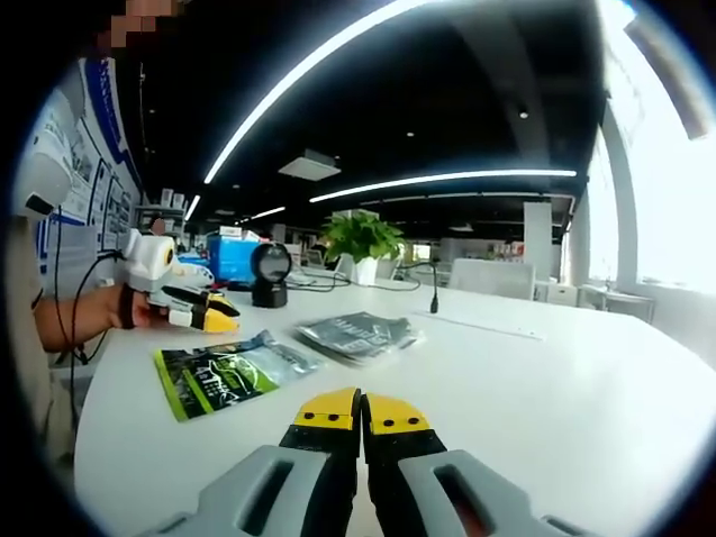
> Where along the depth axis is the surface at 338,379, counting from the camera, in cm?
21.0 cm.
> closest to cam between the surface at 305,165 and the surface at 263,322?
The surface at 263,322.
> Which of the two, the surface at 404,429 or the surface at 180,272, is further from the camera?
The surface at 180,272.
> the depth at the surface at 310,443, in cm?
6.0 cm.
